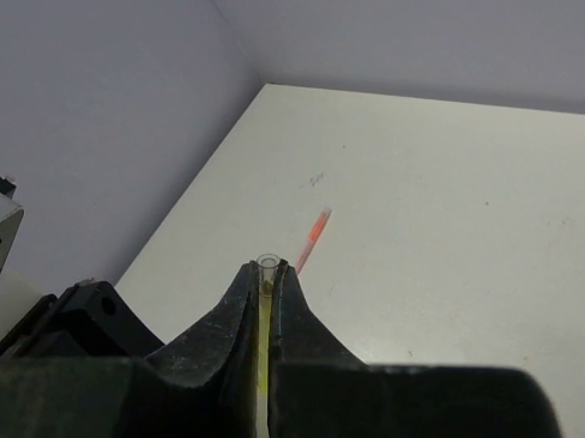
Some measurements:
Any idea how far the spot at (119,144) is from the spot at (411,37) (centimetres)?
47.0

What's the distance from my viewpoint to the spot at (411,37) (centimetres)?
61.9

The spot at (52,214) is how far from the camera (centimetres)?
70.2

If I'm looking through this camera, how far away is the spot at (255,66) (centimetres)?
90.2

The spot at (67,158) vs the spot at (483,235): is the first one nearer the camera? Return a boolean.
false

Between the spot at (308,176) and the spot at (52,214), how far is it (centimetres)?
39.1

